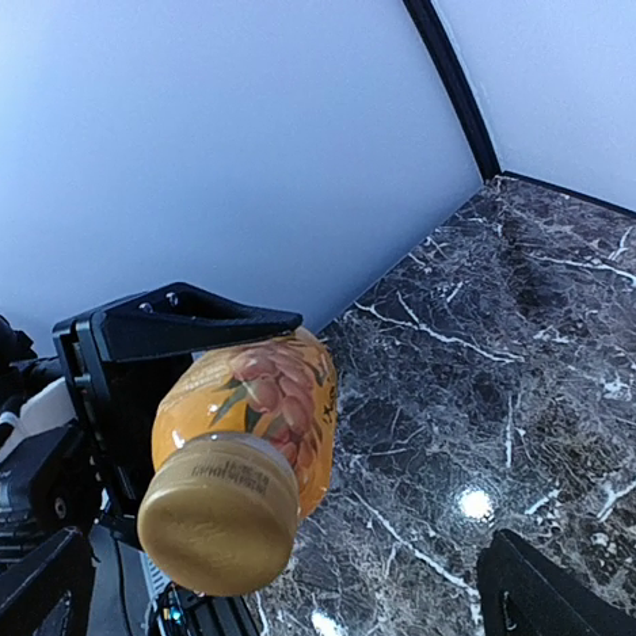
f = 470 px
Measured across, the yellow-labelled bottle at [243, 427] comes to 2 inches.
